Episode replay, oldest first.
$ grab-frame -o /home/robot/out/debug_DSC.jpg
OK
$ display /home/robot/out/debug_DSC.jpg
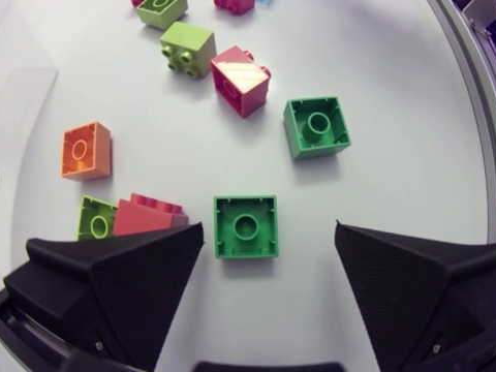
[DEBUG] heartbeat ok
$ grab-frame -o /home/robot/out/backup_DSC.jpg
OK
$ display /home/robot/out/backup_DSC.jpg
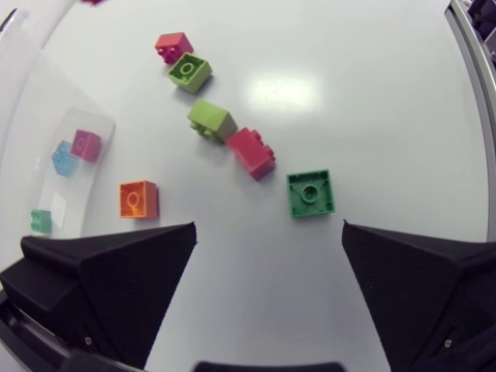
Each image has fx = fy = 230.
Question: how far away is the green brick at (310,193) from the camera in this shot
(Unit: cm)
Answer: 17.1

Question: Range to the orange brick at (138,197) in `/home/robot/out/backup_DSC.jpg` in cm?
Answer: 19.2

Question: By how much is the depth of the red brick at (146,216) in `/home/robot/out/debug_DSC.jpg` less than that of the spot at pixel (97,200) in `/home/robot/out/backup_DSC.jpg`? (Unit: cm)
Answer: 11.9

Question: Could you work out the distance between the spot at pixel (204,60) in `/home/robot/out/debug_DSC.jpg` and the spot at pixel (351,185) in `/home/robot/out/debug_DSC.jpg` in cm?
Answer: 12.7

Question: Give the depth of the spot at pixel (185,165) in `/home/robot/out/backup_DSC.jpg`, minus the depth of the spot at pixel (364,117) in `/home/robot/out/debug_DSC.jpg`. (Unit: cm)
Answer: 6.1

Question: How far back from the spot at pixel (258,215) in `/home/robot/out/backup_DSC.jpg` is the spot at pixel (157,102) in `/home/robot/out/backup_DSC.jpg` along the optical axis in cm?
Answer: 3.8

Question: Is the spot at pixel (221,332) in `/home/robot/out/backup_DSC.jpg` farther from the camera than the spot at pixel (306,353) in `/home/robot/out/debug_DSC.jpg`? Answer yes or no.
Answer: yes

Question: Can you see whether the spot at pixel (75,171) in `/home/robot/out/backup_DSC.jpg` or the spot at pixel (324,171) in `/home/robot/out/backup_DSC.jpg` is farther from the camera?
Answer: spot at pixel (75,171) in `/home/robot/out/backup_DSC.jpg`

